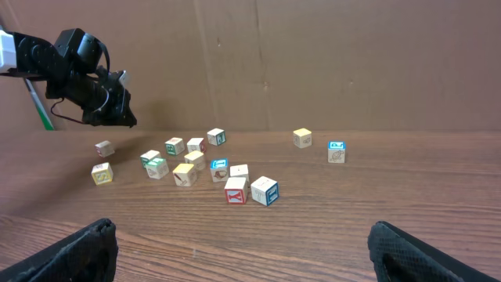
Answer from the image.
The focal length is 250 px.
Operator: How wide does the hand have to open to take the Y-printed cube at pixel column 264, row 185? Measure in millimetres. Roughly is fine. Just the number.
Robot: 46
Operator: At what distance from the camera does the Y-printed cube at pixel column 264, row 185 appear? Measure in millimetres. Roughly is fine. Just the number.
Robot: 387
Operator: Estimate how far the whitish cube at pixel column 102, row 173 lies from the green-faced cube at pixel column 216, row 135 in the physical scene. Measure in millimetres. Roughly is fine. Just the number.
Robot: 249
